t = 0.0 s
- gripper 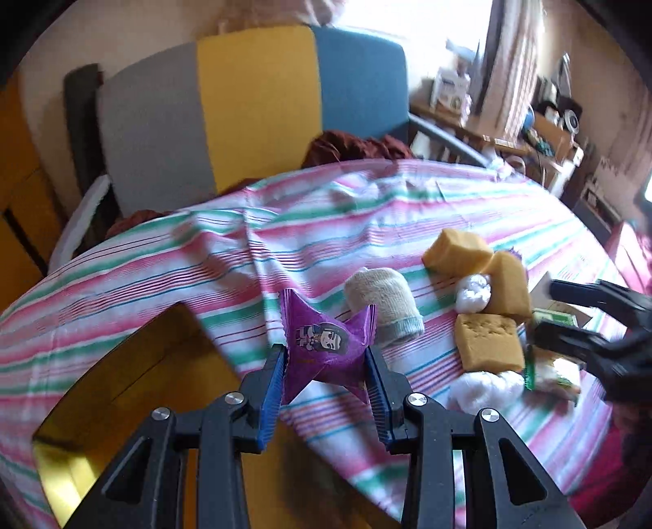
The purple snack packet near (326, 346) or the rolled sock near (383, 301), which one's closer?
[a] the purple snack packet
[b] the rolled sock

[a] the purple snack packet

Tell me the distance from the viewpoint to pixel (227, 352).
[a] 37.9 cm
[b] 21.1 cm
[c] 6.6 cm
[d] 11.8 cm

[b] 21.1 cm

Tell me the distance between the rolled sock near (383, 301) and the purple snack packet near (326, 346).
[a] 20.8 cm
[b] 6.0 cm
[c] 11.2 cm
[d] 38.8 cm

[c] 11.2 cm

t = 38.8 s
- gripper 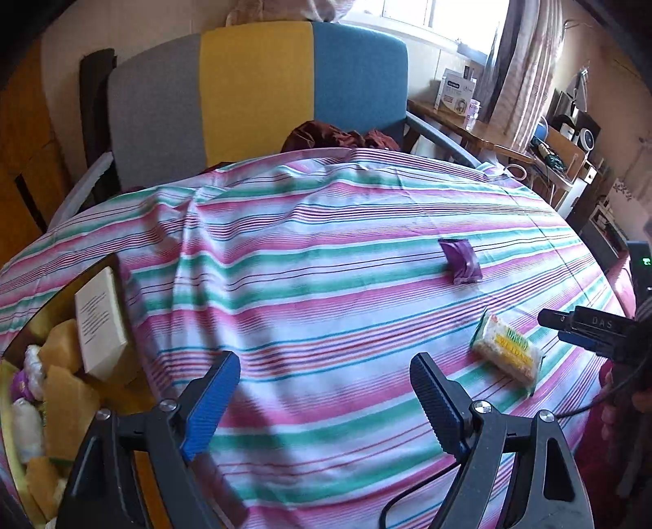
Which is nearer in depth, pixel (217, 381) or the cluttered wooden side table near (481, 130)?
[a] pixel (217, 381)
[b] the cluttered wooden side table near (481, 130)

[a] pixel (217, 381)

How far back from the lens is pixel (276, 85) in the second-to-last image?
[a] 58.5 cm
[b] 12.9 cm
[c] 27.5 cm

[a] 58.5 cm

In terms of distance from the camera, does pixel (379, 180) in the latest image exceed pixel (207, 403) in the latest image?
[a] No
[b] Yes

[b] Yes

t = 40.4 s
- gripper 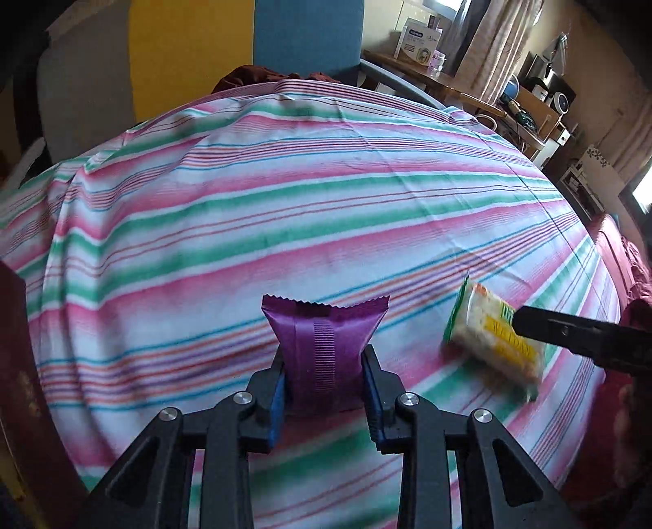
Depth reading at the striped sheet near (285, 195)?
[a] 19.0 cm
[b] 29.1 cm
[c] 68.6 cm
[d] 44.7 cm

[a] 19.0 cm

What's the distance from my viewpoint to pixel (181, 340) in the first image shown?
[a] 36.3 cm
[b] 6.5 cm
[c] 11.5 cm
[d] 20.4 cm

[d] 20.4 cm

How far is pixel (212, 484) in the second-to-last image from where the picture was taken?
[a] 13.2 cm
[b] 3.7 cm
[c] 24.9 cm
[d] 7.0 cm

[a] 13.2 cm

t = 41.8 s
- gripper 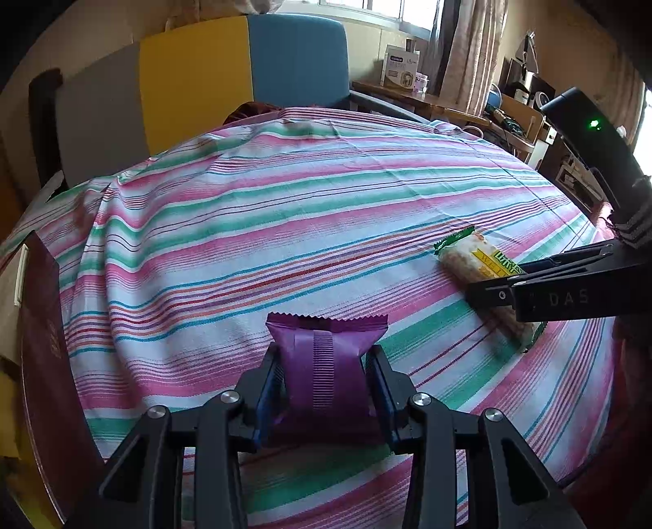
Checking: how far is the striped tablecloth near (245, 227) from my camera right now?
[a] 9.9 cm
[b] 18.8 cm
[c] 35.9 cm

[b] 18.8 cm

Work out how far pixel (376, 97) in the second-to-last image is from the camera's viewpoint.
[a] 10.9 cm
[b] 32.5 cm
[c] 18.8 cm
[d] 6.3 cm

[b] 32.5 cm

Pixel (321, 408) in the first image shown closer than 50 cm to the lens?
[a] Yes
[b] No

[a] Yes

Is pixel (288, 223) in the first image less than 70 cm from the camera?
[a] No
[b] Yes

[b] Yes

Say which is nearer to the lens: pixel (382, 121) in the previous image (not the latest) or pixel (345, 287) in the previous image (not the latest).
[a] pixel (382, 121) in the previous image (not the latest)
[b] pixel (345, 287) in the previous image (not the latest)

[b] pixel (345, 287) in the previous image (not the latest)

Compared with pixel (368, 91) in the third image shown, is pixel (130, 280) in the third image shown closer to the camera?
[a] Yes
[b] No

[a] Yes

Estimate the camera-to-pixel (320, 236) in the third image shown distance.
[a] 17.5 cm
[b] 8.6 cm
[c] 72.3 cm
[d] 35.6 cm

[a] 17.5 cm

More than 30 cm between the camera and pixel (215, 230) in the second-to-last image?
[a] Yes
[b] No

[b] No

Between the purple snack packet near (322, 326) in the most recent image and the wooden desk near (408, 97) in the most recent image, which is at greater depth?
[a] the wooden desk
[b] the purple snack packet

[a] the wooden desk

